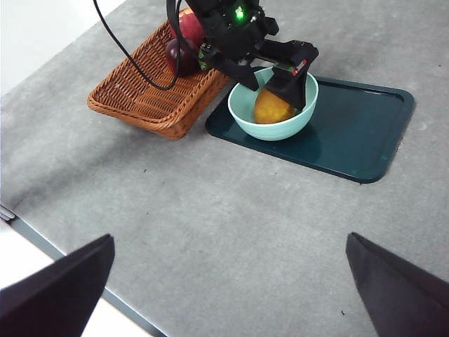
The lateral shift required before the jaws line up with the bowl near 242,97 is 0.017 meters right.
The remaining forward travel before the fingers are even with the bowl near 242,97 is 0.354 meters.
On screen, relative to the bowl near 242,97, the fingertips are lower.
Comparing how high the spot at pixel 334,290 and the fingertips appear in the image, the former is lower.
